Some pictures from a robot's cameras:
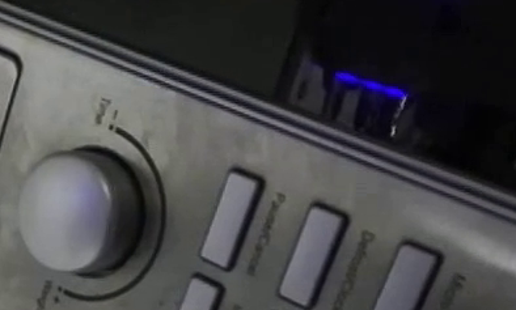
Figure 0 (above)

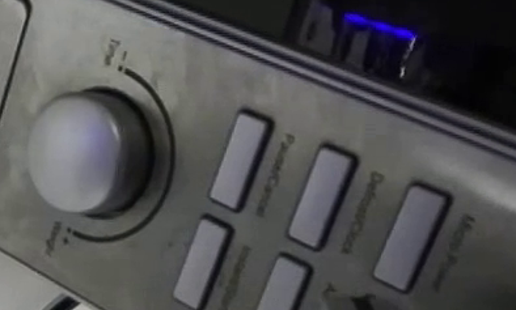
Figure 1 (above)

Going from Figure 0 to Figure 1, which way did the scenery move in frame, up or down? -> up
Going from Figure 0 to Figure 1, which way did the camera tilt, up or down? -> down
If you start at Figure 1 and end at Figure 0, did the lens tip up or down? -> up
